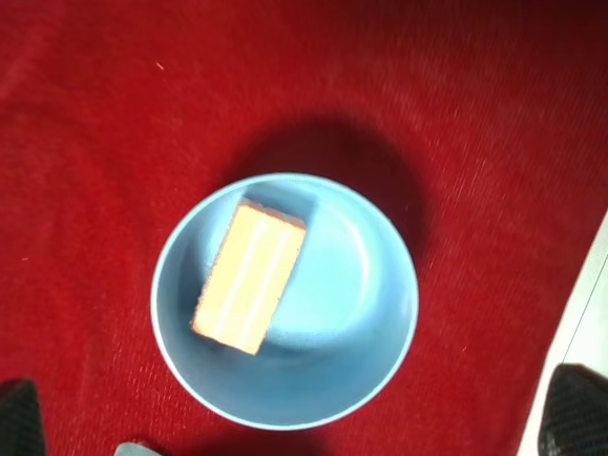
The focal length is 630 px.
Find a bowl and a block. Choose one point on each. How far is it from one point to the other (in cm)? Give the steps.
Bowl: pixel (338, 340), depth ~ 33.1 cm
Block: pixel (258, 252), depth ~ 29.2 cm
Offset in the image plane ~ 6.1 cm
Depth offset = 33.1 - 29.2 = 3.9 cm
Distance = sqrt(offset in the image plane**2 + depth offset**2) = sqrt(6.1**2 + 3.9**2) = 7.2 cm
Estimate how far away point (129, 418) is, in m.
0.345
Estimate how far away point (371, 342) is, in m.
0.311
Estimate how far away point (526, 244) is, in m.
0.333
